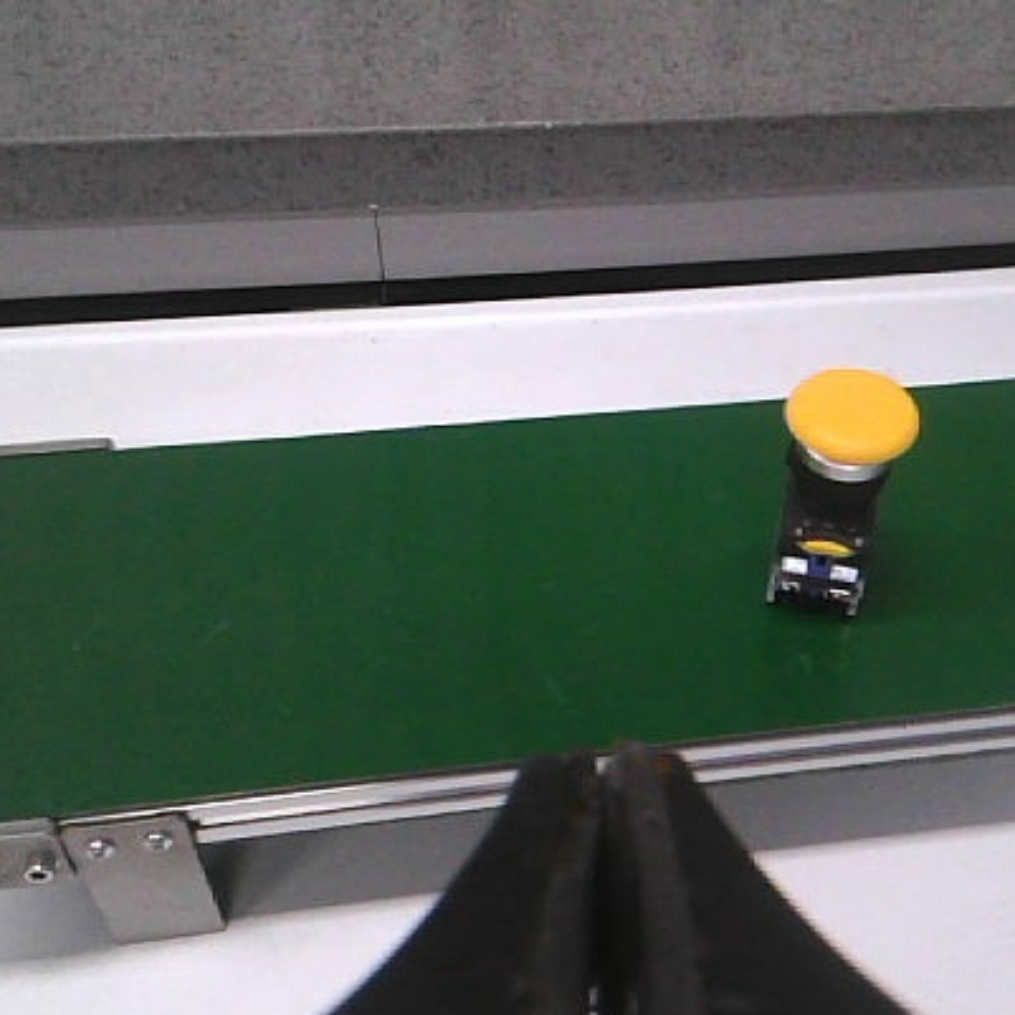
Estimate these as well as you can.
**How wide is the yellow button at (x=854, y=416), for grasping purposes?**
1.4 in

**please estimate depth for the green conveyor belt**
15.1 in

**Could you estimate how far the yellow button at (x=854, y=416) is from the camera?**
13.6 in

